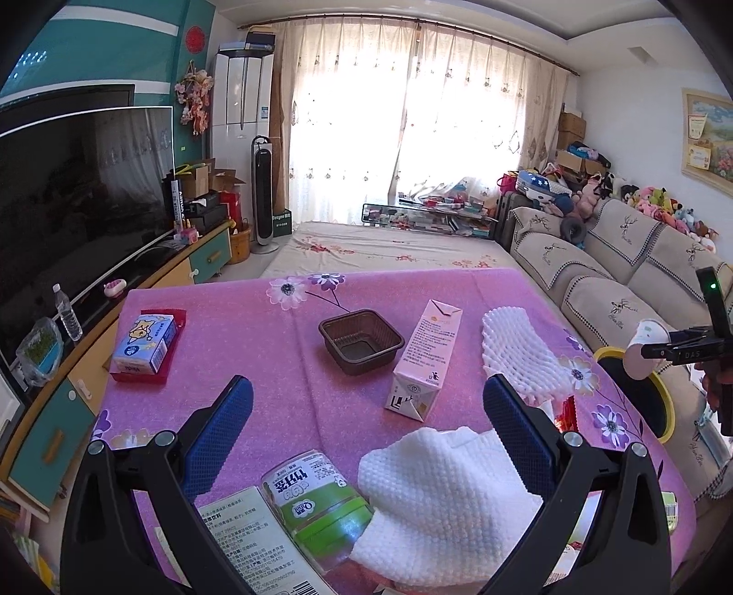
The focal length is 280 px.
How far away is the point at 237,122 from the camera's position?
5.903 ft

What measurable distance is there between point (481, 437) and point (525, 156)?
310.2 centimetres

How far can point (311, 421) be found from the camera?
21.7 centimetres

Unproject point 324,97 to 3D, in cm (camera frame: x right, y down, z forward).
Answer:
(-36.7, -192.1, 212.5)

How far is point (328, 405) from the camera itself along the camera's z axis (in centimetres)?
23.2

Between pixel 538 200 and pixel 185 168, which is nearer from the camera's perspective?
pixel 185 168

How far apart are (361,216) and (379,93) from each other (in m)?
1.254

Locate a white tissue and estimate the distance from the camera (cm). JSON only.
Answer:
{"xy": [440, 494], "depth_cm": 11.7}

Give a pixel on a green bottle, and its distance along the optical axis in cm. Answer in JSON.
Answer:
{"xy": [321, 503], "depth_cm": 11.9}

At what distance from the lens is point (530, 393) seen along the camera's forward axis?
227 mm

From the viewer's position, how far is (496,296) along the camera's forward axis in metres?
0.397

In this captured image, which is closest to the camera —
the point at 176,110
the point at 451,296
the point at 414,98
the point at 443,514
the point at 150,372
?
the point at 443,514

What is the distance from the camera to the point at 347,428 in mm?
214

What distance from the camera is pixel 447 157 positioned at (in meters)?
2.430

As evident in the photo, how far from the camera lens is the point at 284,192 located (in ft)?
8.070

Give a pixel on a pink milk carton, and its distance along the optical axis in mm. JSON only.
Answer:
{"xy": [424, 357], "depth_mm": 221}

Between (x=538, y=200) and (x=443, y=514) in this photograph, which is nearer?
(x=443, y=514)

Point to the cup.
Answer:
[638,366]

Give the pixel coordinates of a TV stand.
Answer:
(91, 329)

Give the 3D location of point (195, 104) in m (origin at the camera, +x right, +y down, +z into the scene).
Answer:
(-1.237, -1.454, 1.416)

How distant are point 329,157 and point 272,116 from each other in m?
0.696

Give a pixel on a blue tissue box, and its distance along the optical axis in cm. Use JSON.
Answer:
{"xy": [144, 343], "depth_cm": 22.4}

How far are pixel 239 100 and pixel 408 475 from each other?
2.559 metres
